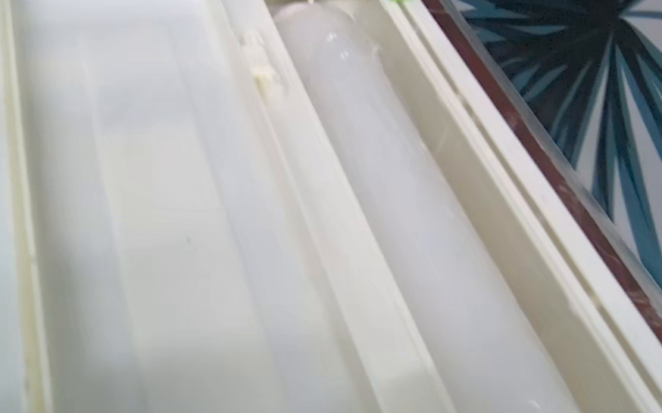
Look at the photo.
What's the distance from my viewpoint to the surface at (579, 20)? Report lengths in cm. I'd estimate 35.2 centimetres.
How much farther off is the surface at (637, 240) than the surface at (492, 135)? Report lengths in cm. By about 15.4 centimetres.
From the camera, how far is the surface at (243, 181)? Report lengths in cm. I'd say 16.1 centimetres.
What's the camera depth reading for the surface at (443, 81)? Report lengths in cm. I'd say 20.6 centimetres.
